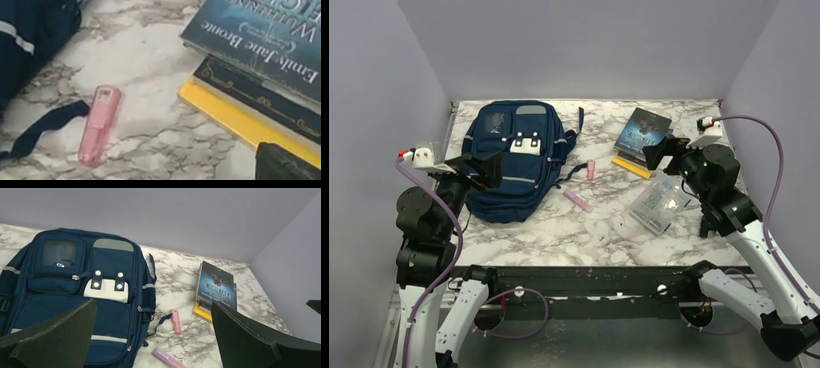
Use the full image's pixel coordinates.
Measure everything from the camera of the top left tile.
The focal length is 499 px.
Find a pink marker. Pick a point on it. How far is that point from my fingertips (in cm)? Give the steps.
Where the fingertips would meet: at (107, 157), depth ≈ 14.9 cm
Pink marker: at (99, 124), depth ≈ 50.5 cm
Ahead = object depth - fingertip depth = 50.5 - 14.9 = 35.6 cm
Right of the fingertips ≈ -2.2 cm
Down from the fingertips ≈ 1.3 cm
Straight-line distance = √(ahead² + right² + down²) = √(35.6² + (-2.2)² + 1.3²) = 35.7 cm
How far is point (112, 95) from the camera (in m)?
0.516
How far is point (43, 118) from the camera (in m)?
0.538
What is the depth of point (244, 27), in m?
0.446
